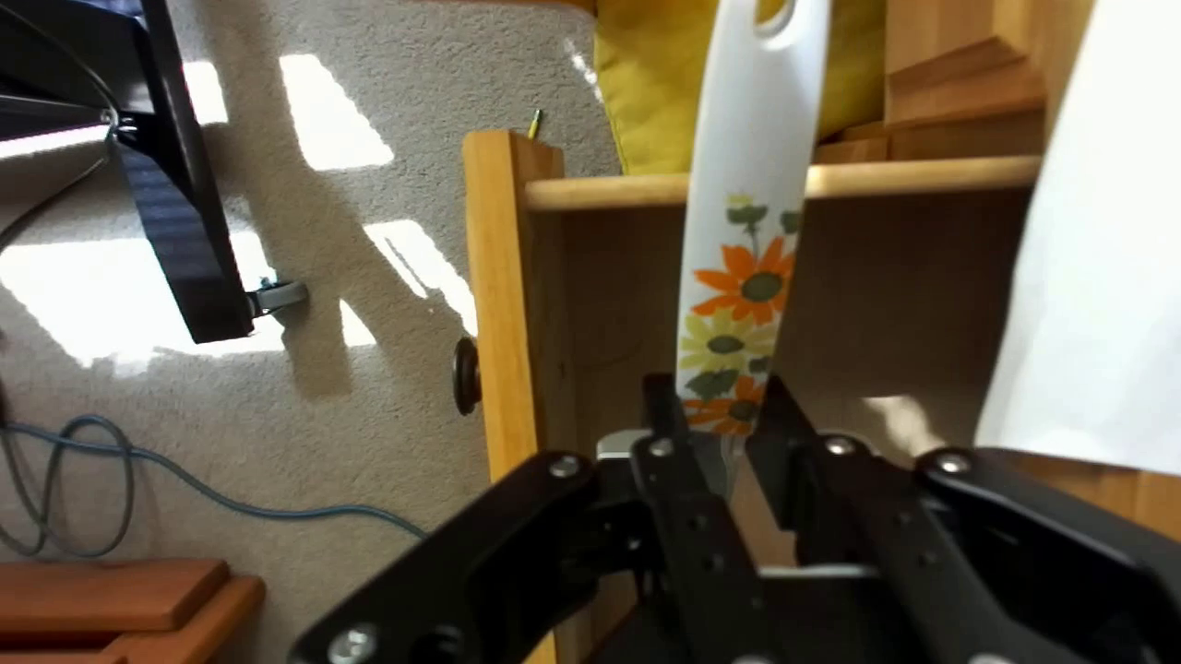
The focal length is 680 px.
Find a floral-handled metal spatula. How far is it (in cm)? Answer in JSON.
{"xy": [764, 65], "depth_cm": 11.1}
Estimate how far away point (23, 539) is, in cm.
99.9
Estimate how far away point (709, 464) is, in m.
0.166
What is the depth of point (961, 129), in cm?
22.4
